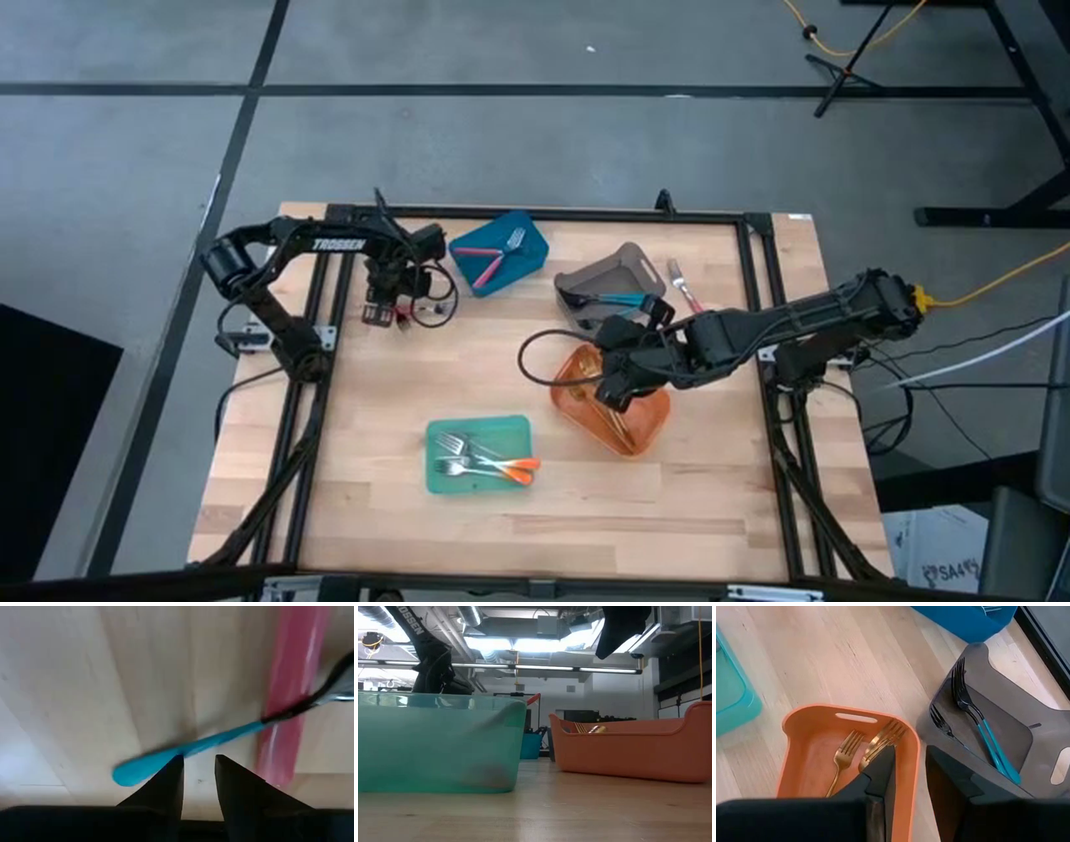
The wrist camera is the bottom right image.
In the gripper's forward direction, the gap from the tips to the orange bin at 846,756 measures 15.5 centimetres.
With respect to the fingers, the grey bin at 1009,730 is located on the right.
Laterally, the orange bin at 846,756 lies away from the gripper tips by 7.0 centimetres to the left.
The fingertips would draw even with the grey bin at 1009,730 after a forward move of 22.1 centimetres.
